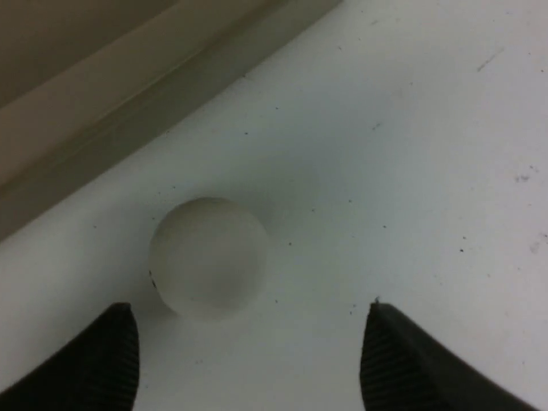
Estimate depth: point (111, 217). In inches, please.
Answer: 8 in
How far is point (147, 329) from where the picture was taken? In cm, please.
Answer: 18 cm
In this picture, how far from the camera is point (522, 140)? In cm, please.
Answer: 25 cm
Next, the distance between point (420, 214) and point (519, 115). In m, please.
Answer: 0.08 m
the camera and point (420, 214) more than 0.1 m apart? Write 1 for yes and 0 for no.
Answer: 1
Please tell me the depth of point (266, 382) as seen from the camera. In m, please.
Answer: 0.18 m
